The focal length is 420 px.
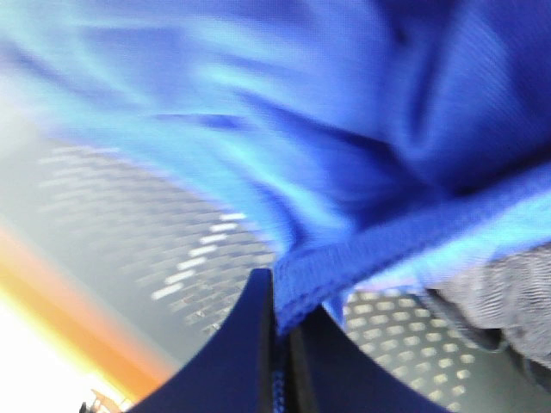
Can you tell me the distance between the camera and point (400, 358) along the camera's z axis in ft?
0.846

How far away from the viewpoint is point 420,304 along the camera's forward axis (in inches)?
10.43

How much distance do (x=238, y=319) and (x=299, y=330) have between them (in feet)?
0.042

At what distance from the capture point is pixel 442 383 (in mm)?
252

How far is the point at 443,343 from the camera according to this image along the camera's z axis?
259mm

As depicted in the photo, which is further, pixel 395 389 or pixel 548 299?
pixel 548 299

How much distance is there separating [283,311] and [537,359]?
7.51 inches

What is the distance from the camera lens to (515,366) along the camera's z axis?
252 millimetres

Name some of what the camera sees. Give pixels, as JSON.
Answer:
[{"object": "perforated grey basket", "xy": [172, 258]}, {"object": "royal-blue towel", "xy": [328, 145]}]

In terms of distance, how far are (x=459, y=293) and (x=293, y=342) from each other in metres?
0.172

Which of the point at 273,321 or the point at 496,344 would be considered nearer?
the point at 273,321

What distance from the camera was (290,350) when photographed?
0.085 m

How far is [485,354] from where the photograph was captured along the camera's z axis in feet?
0.838

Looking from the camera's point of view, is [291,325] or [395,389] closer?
[395,389]

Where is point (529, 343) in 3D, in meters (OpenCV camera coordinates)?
(0.125, 0.076, 0.210)

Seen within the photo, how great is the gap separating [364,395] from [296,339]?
2.1 centimetres

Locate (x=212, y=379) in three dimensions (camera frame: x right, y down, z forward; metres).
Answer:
(-0.010, 0.030, 0.067)

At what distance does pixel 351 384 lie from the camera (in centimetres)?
6.6
